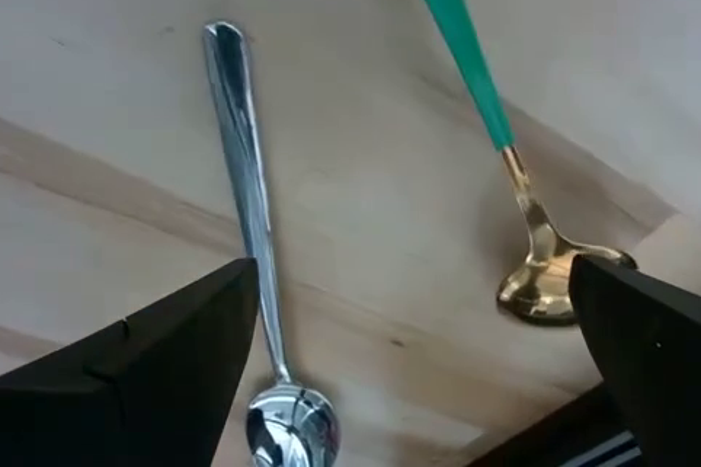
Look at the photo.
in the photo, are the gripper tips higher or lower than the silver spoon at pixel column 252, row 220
lower
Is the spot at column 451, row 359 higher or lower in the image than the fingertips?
lower
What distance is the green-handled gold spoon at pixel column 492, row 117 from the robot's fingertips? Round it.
roughly 5 centimeters
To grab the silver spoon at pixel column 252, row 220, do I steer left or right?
left
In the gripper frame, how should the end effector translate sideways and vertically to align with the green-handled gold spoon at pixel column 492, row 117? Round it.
2 centimeters right, then 3 centimeters up
